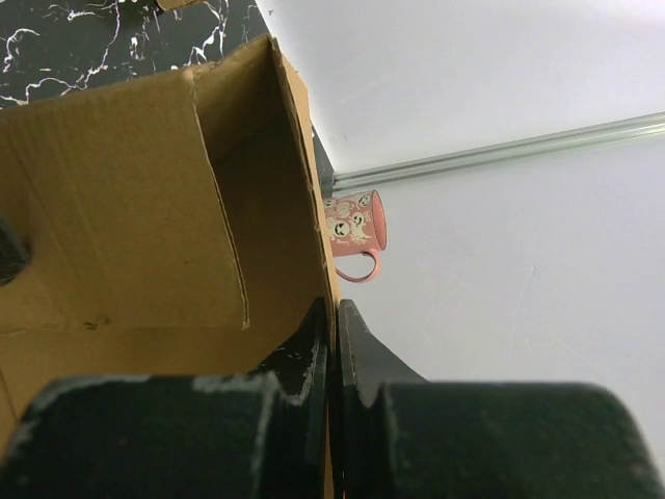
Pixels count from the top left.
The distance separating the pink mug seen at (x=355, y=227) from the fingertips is 40.5 centimeters.
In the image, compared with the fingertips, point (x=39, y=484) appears lower.
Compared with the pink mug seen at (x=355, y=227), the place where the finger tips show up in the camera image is lower.
